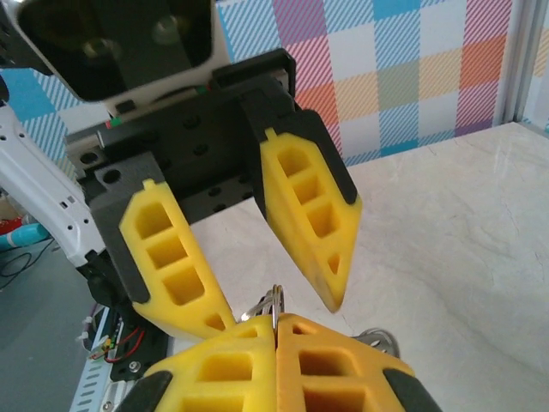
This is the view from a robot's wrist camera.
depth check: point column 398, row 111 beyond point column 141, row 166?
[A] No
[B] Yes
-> B
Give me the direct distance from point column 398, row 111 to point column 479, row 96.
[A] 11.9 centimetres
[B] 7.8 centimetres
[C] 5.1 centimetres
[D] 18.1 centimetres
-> D
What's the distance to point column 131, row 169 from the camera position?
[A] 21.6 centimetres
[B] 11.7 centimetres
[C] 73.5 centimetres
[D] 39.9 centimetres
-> B
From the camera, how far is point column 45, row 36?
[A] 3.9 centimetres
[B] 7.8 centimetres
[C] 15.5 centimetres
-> B
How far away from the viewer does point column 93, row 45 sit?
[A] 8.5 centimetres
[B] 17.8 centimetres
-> A
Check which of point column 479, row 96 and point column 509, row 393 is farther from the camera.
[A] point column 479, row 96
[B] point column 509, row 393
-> A
